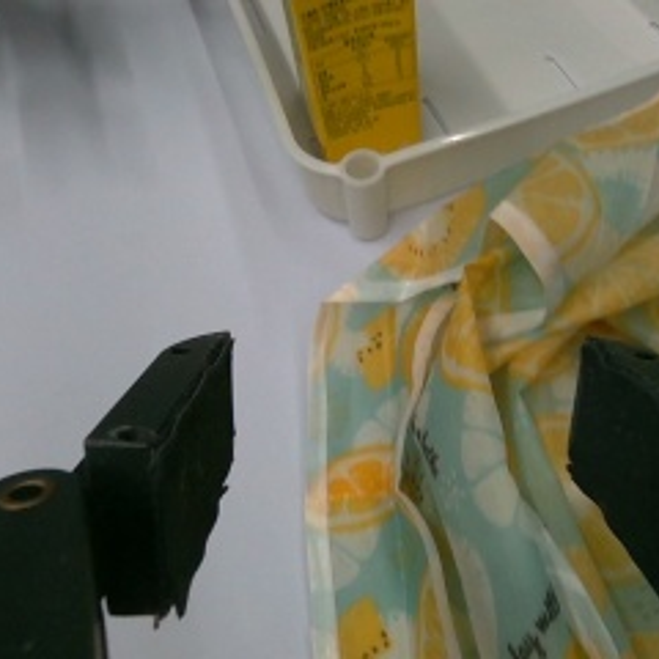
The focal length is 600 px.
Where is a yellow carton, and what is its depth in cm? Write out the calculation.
Location: (355, 50)
Opposite edges: (303, 81), (415, 73)
Apparent size = sqrt((415 - 303)**2 + (81 - 73)**2) = 112 px
True size ~ 4.2 cm
Depth = focal length * true size / apparent size = 600 * 4.2 / 112 = 22.5 cm
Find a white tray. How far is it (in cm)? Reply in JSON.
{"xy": [534, 64], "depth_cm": 28.1}
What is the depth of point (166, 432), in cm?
7.0
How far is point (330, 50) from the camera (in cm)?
20.6
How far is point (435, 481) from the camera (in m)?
0.162
